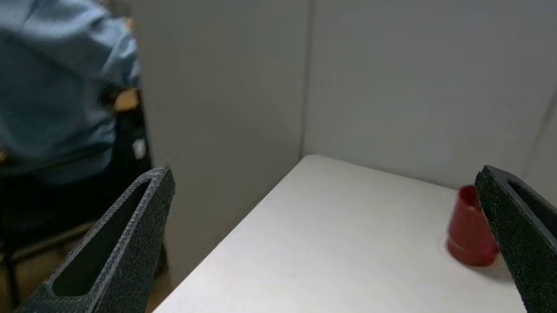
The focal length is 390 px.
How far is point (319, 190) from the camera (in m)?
0.69
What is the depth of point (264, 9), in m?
0.70
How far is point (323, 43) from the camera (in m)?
0.69
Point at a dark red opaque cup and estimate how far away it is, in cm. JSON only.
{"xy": [472, 247], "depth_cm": 52.5}
